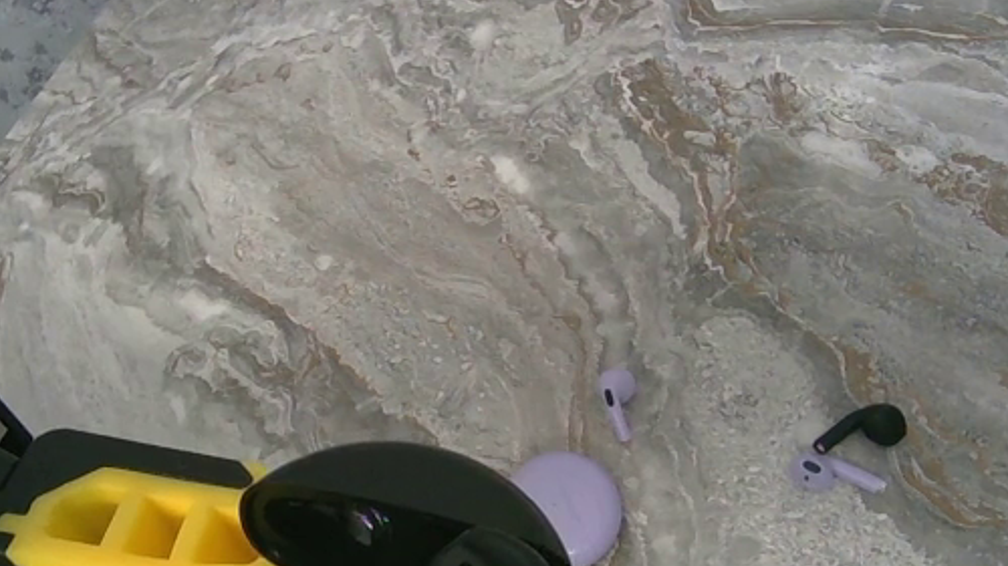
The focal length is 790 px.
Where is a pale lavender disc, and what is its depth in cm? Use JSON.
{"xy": [583, 506], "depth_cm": 31.5}
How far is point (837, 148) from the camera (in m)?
0.358
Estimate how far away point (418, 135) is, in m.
0.460
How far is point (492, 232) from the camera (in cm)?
41.1
